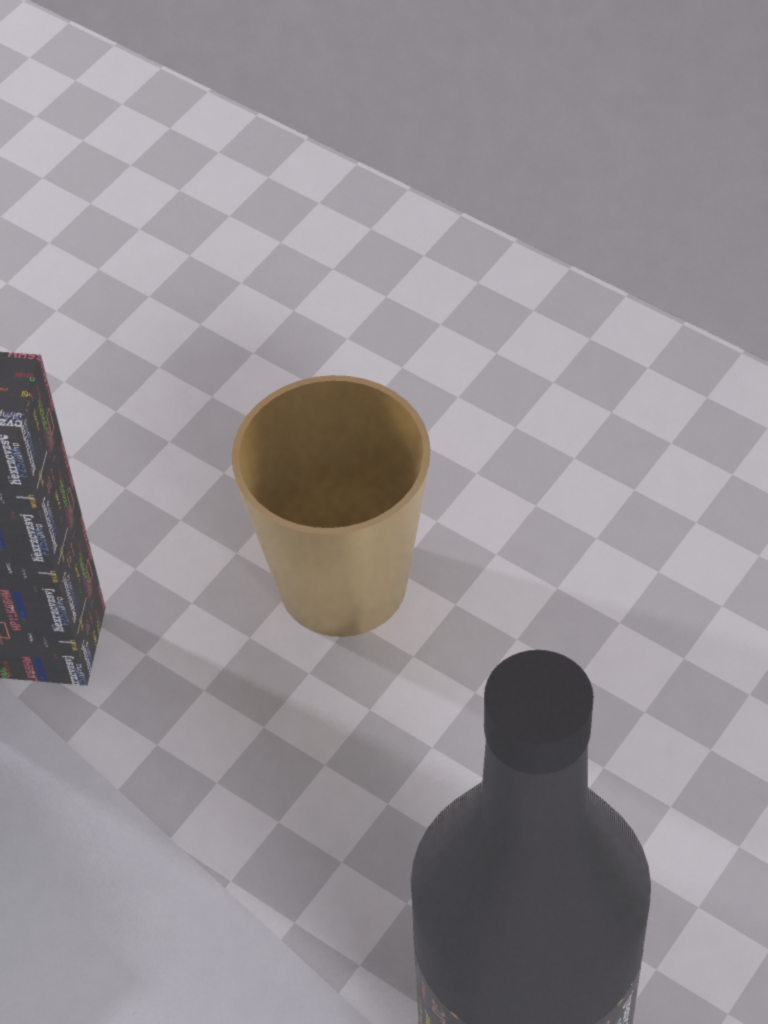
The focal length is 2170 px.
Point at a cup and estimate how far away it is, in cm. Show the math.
Pixel: (334, 481)
Edge pixels: (257, 535), (428, 469)
Size in pixels = sqrt((428 - 257)^2 + (535 - 469)^2) = 183 px
Actual size: about 7.8 cm
Depth = focal length * actual size / size in pixels = 2170 * 7.8 / 183 = 92.5 cm
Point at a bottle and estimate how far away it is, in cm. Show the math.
Pixel: (530, 870)
Edge pixels: (423, 837), (636, 837)
Size in pixels = 636 - 423 = 213 px
Actual size: about 6.7 cm
Depth = focal length * actual size / size in pixels = 2170 * 6.7 / 213 = 68.3 cm
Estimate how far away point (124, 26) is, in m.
2.420
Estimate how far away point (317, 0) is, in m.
2.434
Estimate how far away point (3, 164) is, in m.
1.143
